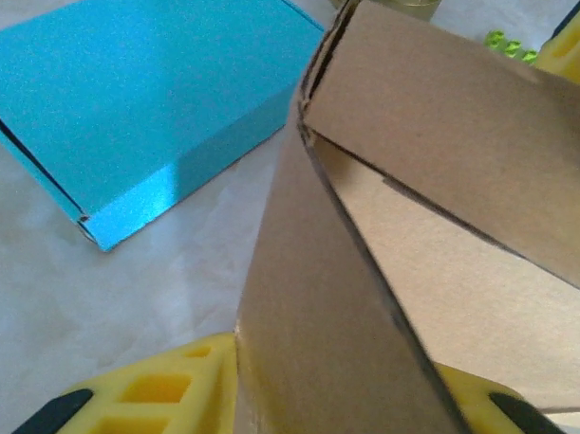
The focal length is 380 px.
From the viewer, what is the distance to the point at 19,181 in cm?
19.9

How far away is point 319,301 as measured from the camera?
6.2 centimetres

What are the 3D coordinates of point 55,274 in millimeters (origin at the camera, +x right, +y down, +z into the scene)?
(-115, 28, 181)

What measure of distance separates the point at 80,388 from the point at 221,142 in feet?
0.523

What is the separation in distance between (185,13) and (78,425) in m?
0.244

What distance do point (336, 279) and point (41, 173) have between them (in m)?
0.173

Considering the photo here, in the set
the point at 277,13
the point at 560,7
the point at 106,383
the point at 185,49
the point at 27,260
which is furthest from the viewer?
the point at 560,7

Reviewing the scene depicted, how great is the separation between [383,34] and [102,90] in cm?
17.1

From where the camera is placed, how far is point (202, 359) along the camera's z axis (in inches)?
2.98

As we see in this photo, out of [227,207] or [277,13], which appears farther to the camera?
[277,13]

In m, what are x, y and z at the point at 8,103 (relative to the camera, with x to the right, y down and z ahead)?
(-0.142, -0.057, 0.185)

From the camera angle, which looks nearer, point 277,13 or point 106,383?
point 106,383

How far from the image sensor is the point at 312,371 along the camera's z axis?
0.066 meters

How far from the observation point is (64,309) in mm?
175

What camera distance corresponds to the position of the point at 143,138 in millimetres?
190

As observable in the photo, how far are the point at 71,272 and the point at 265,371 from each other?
0.142 m

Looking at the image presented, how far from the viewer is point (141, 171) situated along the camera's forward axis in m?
0.182

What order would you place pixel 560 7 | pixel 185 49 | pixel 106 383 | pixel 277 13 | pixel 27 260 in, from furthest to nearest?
pixel 560 7
pixel 277 13
pixel 185 49
pixel 27 260
pixel 106 383

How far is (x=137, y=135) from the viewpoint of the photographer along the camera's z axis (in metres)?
0.190

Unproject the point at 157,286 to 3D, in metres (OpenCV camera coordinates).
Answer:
(-0.067, 0.035, 0.187)

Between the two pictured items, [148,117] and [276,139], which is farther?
[276,139]

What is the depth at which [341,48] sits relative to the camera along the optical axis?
0.080 m

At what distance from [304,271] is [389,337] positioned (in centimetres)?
2.1
